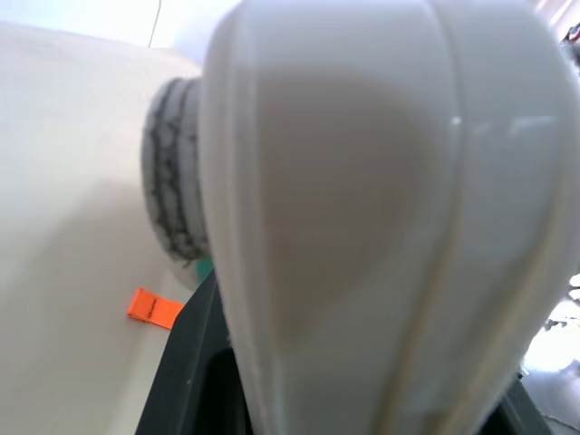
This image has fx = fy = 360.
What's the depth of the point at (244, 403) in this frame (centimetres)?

6.2 centimetres

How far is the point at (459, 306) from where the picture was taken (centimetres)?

6.1 centimetres

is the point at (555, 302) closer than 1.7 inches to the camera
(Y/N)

N

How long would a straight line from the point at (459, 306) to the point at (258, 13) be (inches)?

2.4 inches

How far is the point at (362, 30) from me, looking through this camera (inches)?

2.3 inches

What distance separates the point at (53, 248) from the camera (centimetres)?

22.5 centimetres

